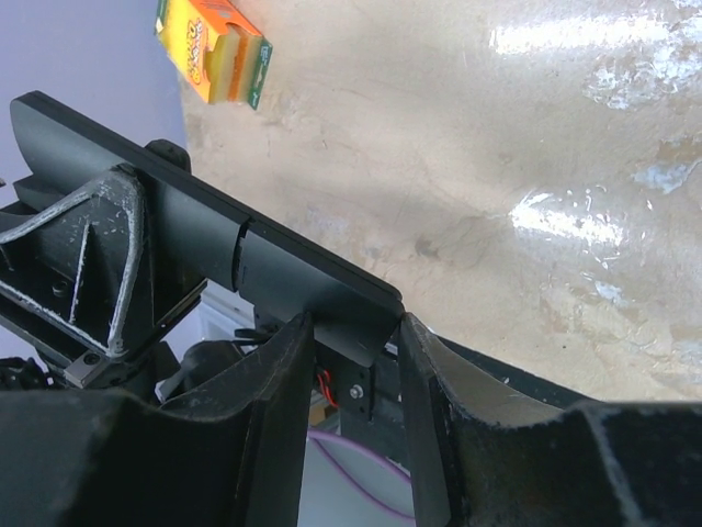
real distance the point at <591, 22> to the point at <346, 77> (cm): 18.5
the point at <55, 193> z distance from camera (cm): 17.4
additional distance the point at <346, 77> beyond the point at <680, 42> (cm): 15.0
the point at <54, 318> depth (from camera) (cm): 17.8
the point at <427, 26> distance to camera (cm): 28.5
